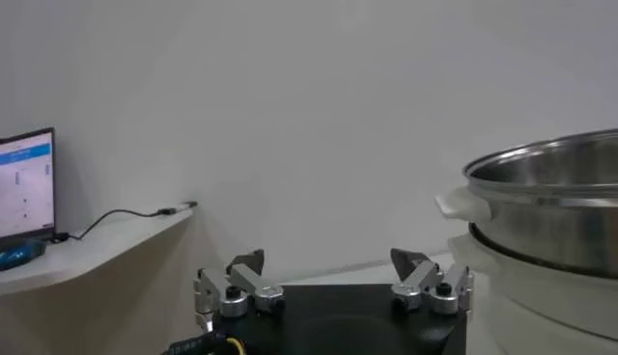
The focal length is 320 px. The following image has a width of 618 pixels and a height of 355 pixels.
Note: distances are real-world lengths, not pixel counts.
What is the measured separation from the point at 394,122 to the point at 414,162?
0.094 meters

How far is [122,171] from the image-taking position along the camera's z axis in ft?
2.461

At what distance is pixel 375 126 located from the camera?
0.673 metres

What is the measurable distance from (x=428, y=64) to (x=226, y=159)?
47.4 centimetres

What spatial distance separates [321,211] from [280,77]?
30.4 centimetres

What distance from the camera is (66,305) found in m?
0.820

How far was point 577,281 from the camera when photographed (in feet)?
0.834

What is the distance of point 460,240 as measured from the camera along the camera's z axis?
38.8 cm

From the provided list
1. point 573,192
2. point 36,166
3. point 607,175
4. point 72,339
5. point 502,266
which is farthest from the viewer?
point 72,339

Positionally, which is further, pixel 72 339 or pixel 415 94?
pixel 72 339

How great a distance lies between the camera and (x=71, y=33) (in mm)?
714

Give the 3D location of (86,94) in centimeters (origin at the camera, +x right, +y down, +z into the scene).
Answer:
(-51.6, -20.5, 73.1)

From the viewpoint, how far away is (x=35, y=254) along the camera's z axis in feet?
1.637

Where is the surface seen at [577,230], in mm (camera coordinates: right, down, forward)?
(211, 37, 247)

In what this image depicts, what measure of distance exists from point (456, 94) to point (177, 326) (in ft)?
2.776

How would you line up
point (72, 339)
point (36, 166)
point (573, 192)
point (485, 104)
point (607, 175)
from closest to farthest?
point (573, 192), point (607, 175), point (485, 104), point (36, 166), point (72, 339)

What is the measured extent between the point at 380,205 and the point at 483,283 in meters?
0.245

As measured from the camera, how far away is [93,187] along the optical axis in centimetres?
76.4

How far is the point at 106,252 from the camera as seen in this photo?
0.454 meters

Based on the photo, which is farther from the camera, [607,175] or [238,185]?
[238,185]

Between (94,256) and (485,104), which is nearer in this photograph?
(94,256)

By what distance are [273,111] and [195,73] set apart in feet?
0.633

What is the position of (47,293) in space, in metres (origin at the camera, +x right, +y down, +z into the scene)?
(-0.679, 0.288, 0.820)
